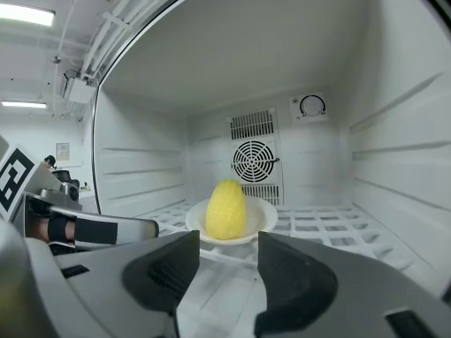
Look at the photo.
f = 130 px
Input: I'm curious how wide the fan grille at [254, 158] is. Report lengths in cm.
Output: 8.2 centimetres.
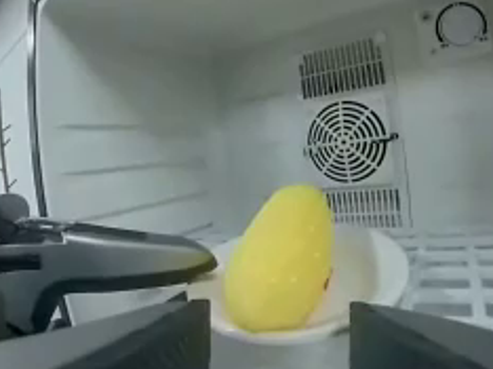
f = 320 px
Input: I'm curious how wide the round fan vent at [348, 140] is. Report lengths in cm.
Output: 8.3 centimetres.
